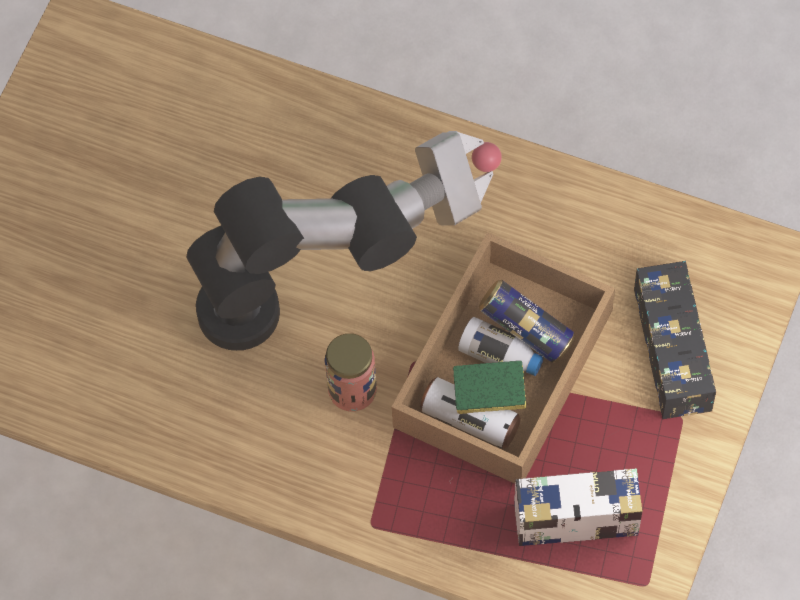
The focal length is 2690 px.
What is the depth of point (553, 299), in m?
3.854
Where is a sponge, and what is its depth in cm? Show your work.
Location: (489, 387)
Edges: (455, 390), (523, 384)
Apparent size = √((523 − 455)² + (390 − 384)²) = 68 px
Real size ≈ 9.4 cm
Depth = focal length × real size / apparent size = 2690 × 9.4 / 68 = 371.9 cm
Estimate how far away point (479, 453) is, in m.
3.704
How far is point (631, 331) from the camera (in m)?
3.834
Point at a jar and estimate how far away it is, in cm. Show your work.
Location: (350, 372)
Edges: (326, 374), (374, 370)
Apparent size = √((374 − 326)² + (374 − 370)²) = 48 px
Real size ≈ 6.7 cm
Depth = focal length × real size / apparent size = 2690 × 6.7 / 48 = 375.5 cm
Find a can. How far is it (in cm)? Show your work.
Location: (527, 321)
Edges: (487, 292), (566, 349)
Apparent size = √((566 − 487)² + (349 − 292)²) = 97 px
Real size ≈ 13.6 cm
Depth = focal length × real size / apparent size = 2690 × 13.6 / 97 = 377.2 cm
